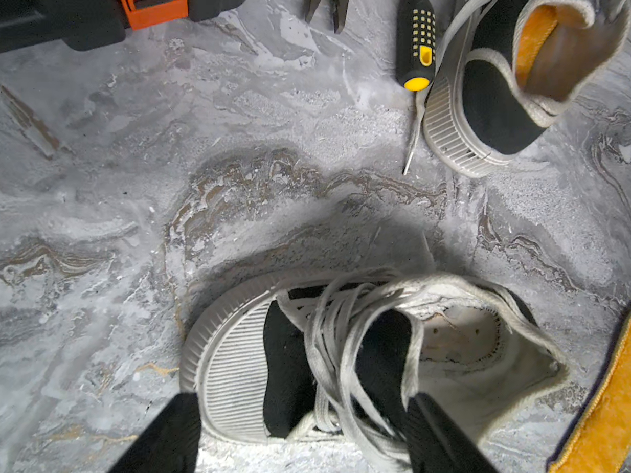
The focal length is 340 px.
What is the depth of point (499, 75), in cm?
22.6
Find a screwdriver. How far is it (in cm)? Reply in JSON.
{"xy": [416, 15], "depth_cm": 26.2}
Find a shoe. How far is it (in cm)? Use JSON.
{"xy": [310, 351], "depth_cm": 17.7}
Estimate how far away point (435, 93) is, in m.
0.27
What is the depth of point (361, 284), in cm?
18.9
